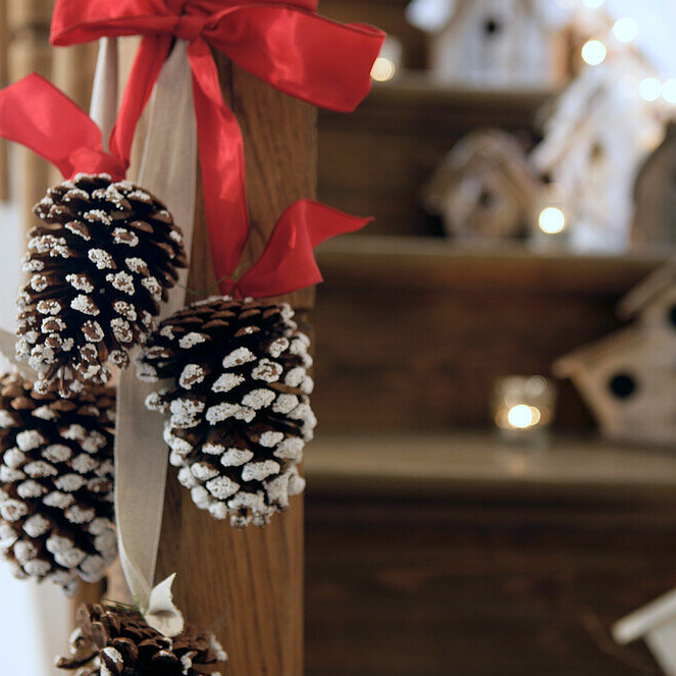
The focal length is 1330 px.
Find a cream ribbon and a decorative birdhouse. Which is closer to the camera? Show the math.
Cream ribbon: at (131, 394), depth ≈ 67.5 cm
Decorative birdhouse: at (596, 156), depth ≈ 163.3 cm
Depths: 67.5 < 163.3
Closer: cream ribbon
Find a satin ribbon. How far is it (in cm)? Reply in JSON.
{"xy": [229, 31], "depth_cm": 69.6}
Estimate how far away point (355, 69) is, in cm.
68.9
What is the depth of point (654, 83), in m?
1.638
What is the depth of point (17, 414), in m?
0.680
